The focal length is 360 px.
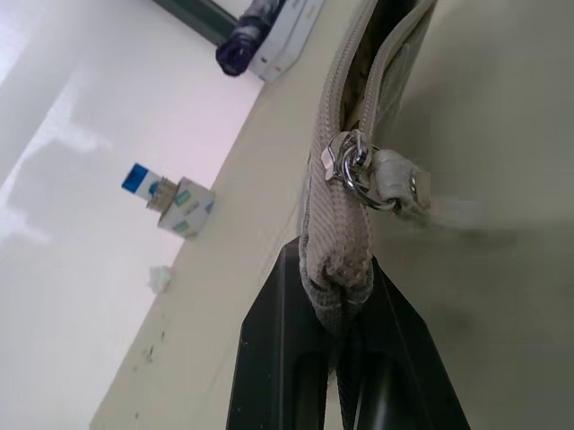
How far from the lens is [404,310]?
6.6cm

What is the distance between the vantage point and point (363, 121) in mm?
85

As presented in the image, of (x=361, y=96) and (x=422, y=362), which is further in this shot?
(x=361, y=96)

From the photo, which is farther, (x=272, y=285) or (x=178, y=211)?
(x=178, y=211)

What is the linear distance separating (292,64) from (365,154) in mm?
533

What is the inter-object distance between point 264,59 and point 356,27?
50.8 centimetres

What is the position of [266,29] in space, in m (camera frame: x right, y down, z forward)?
(-0.027, -0.294, 0.556)

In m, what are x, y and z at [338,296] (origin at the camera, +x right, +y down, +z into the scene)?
(0.010, 0.014, 0.063)

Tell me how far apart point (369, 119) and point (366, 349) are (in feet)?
0.173

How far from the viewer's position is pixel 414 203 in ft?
0.234

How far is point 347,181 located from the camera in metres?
0.067

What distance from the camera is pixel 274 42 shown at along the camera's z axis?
0.532 metres

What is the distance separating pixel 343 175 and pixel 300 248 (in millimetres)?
17

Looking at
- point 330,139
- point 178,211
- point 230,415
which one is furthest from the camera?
point 178,211

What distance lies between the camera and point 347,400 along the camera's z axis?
0.067 metres

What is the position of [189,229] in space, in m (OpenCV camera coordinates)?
(-0.151, 0.021, 0.572)

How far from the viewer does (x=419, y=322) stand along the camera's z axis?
6.4cm

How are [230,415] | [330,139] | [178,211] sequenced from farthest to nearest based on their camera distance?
[178,211] > [330,139] > [230,415]

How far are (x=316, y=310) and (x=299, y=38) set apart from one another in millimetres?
562

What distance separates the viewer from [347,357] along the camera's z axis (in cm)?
6.5

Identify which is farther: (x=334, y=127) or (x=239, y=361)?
(x=334, y=127)

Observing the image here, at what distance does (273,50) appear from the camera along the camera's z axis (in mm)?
539
